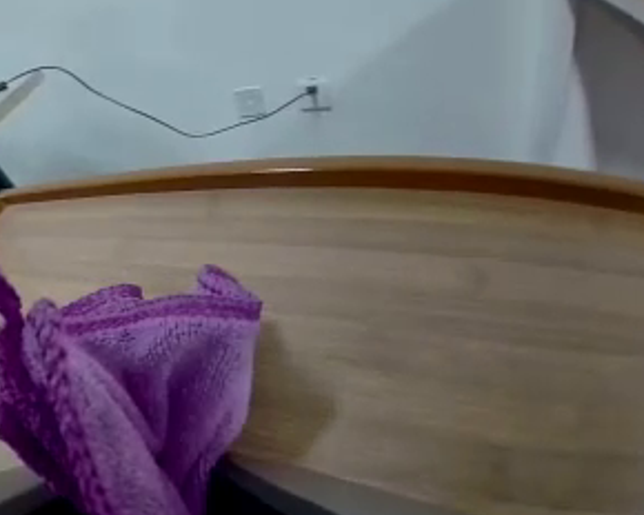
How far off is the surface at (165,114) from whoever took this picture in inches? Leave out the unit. 38.4
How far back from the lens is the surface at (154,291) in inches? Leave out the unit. 6.3
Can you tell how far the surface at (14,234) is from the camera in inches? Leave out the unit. 8.0
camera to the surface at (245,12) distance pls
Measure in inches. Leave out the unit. 28.7
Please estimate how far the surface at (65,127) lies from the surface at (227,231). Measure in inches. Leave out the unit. 53.2
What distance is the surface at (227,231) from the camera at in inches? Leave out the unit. 7.2
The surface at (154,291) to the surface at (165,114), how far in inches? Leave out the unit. 40.7
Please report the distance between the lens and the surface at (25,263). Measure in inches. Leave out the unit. 7.1
